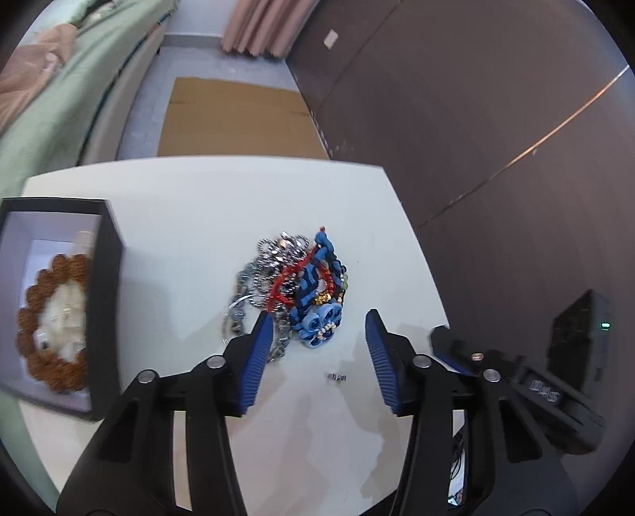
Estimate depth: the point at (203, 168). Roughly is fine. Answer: 20 cm.
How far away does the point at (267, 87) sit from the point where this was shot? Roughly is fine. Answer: 104 cm.
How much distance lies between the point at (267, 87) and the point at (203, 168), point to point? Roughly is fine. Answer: 117 cm.
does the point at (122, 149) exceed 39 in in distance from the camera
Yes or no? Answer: No.
